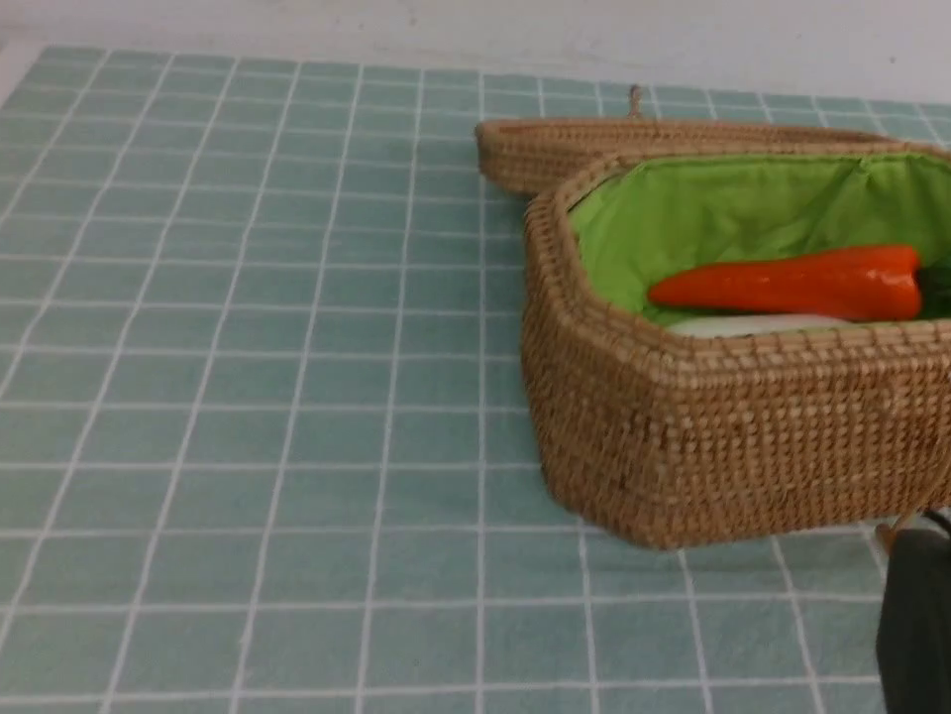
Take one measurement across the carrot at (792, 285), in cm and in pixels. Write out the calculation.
Actual span ≈ 13.9 cm
Opposite edges: (649, 289), (916, 282)
Apparent span = √((916 − 649)² + (289 − 282)²) = 267 px
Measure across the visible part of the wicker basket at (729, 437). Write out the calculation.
Actual span ≈ 19.6 cm
Opposite edges: (804, 145), (819, 524)
Apparent span = √((819 − 804)² + (524 − 145)²) = 379 px
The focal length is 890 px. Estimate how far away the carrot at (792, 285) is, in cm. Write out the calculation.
Depth = focal length × actual span ÷ apparent span = 890 × 13.9 ÷ 267 = 46.3 cm
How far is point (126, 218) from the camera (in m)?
0.571
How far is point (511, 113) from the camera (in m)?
0.726
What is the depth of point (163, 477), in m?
0.430
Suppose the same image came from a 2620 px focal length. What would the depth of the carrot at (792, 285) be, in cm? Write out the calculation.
Depth = focal length × actual span ÷ apparent span = 2620 × 13.9 ÷ 267 = 136.4 cm
